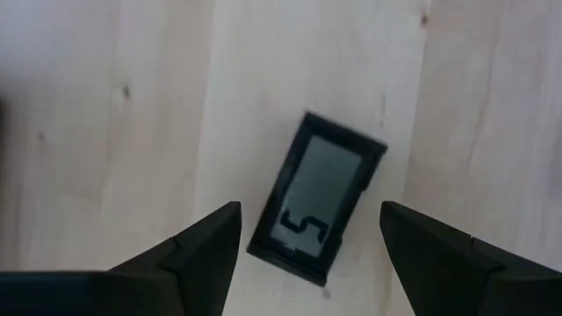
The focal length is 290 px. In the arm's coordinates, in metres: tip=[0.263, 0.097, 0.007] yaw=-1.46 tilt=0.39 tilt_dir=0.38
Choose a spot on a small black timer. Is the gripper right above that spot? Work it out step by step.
Small black timer: at (316, 197)
Spot straight below the gripper: (309, 209)
Error right in the image: about 0.003 m
Error up in the image: about 0.005 m
Image right, in the arm's axes = (cos(yaw), sin(yaw)) = (cos(-1.46), sin(-1.46)) = (0.111, -0.994)
Image up, in the arm's axes = (-sin(yaw), cos(yaw)) = (0.994, 0.111)
Move = error right * image right + error up * image up = 0.003 * (0.111, -0.994) + 0.005 * (0.994, 0.111) = (0.005, -0.002) m
Target = tip + move = (0.263, 0.097) + (0.005, -0.002) = (0.268, 0.095) m
Length of the move = sqrt(0.005^2 + (-0.002)^2) = 0.005 m
Lined up (within 0.02 m)? 0.005 < 0.02, so yes
